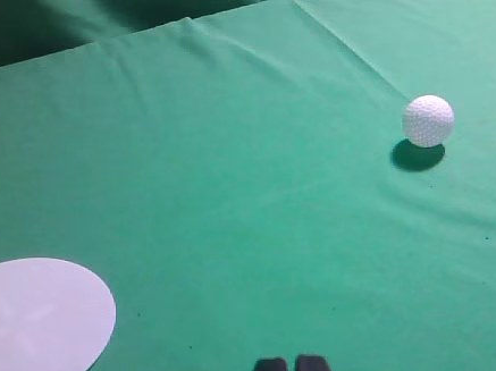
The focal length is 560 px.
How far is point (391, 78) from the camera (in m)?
0.543
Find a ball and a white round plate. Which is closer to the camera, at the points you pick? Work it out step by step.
Ball: at (427, 114), depth ≈ 43.3 cm
White round plate: at (11, 334), depth ≈ 34.8 cm
Compare the depths: 34.8 < 43.3
Closer to the camera: white round plate
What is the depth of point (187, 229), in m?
0.414
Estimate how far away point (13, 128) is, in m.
0.536
